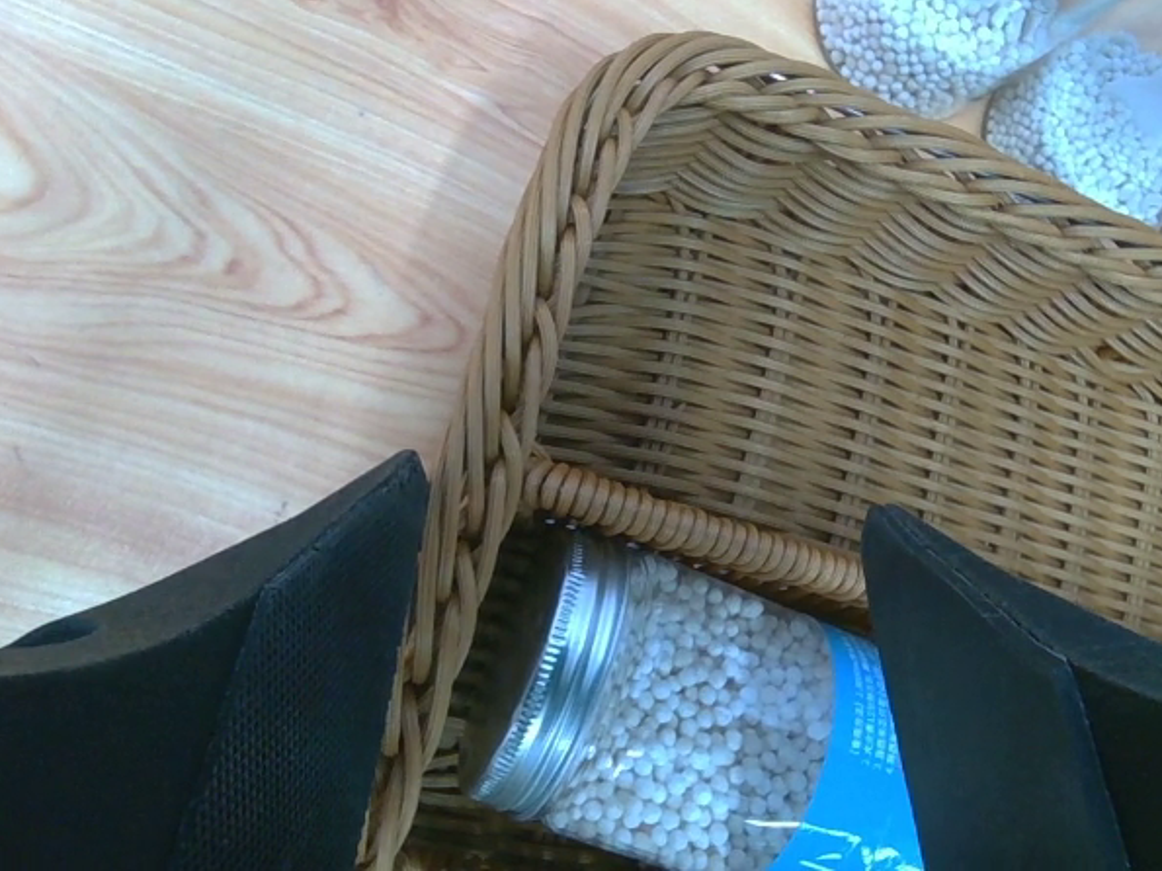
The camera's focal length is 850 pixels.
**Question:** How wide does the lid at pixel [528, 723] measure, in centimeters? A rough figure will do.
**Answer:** The lid at pixel [528, 723]: about 2 cm.

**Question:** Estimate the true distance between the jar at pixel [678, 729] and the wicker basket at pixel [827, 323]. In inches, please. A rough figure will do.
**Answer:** roughly 5 in

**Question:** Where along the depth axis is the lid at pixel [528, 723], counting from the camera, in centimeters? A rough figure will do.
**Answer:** 15 cm or so.

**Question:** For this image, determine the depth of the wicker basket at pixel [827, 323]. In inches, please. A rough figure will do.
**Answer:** Maybe 9 in.

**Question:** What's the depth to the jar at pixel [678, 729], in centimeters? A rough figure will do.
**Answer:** The jar at pixel [678, 729] sits about 16 cm away.

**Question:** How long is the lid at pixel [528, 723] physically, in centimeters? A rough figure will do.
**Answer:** Around 5 cm, longest side.

